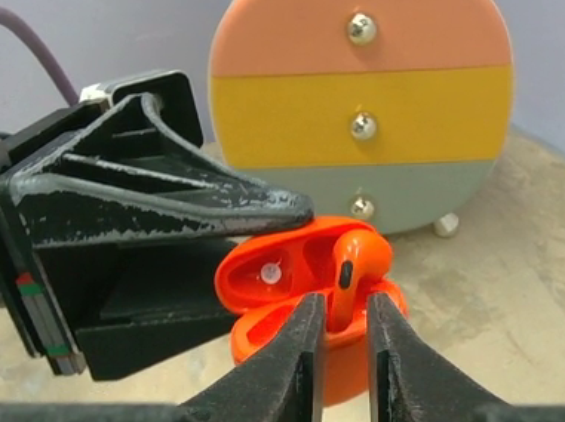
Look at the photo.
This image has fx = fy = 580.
**Question:** Tell me the distance from the viewpoint to the spot at (447, 85).
**Answer:** approximately 0.419 meters

**Question:** Tell me the distance from the viewpoint to the spot at (64, 213).
**Answer:** approximately 0.169 meters

**Question:** Tell me the distance from the viewpoint to the red earbud near (350, 264).
**Answer:** approximately 0.151 meters

**Question:** Tell me the distance from the viewpoint to the spot at (260, 227).
**Answer:** approximately 0.165 meters

